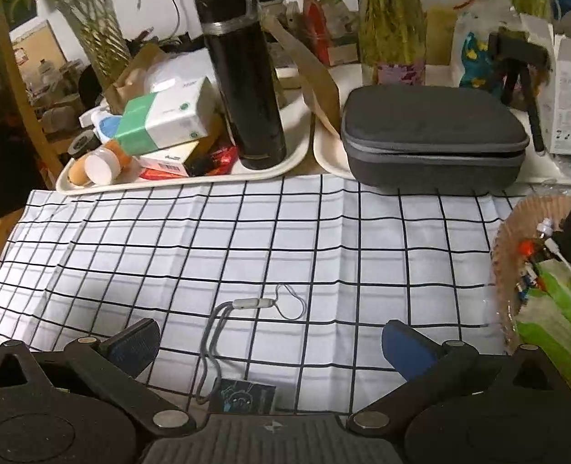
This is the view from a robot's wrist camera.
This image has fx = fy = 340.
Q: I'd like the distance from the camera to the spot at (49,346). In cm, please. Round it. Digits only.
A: 31
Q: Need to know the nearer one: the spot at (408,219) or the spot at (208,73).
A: spot at (408,219)
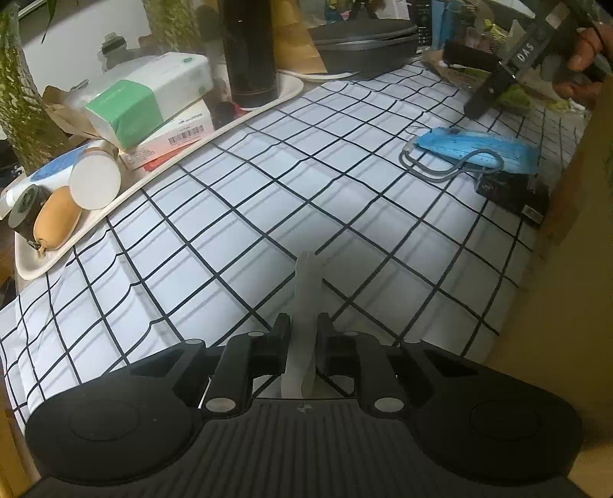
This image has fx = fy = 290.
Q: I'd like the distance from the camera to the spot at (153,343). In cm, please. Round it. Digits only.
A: 16
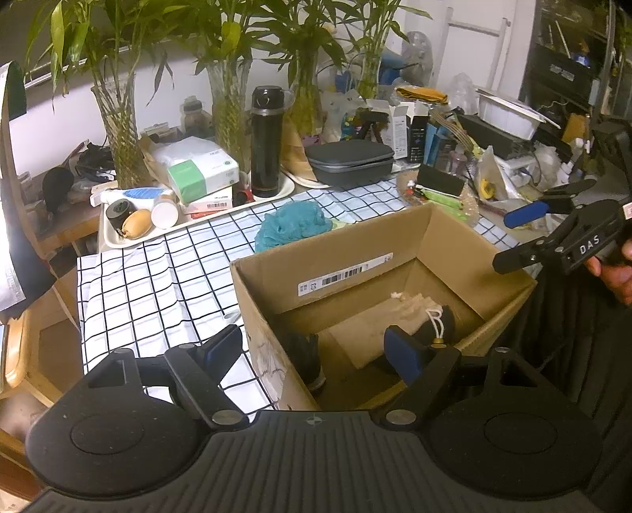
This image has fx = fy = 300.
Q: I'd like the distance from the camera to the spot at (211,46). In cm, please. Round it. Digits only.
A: 49
